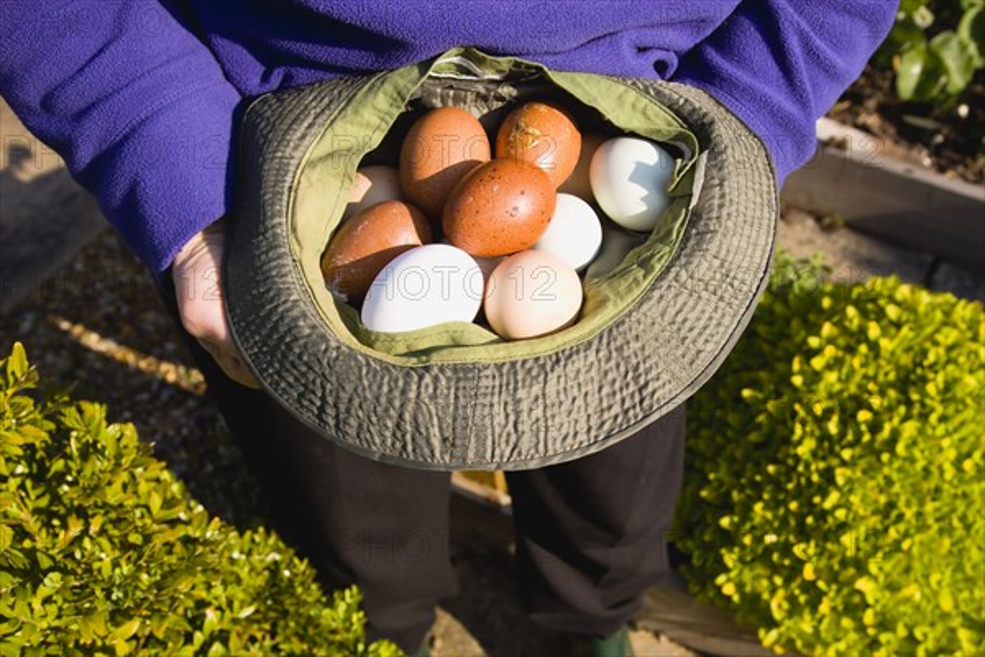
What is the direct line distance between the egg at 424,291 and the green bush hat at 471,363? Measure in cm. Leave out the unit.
7
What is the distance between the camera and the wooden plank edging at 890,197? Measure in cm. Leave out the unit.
140
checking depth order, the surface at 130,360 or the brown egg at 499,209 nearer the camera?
brown egg at 499,209
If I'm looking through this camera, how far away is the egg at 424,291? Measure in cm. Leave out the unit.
77
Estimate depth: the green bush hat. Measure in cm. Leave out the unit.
72
